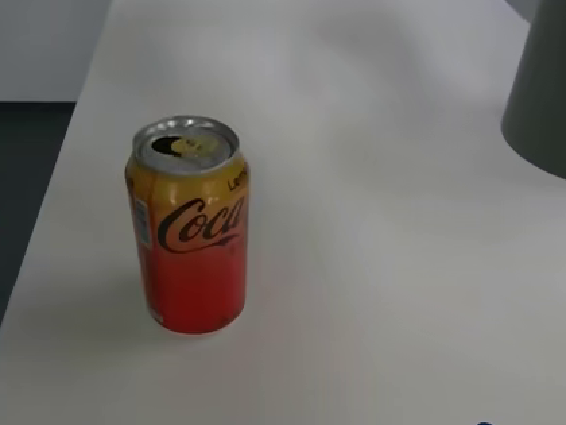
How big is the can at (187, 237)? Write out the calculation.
Actual size: about 12.9 cm
Edges: (187, 116), (187, 332)
Apparent size = 332 - 116 = 216 px
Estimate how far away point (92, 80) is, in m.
0.574
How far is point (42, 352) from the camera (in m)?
0.319
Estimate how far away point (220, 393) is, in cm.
31.0
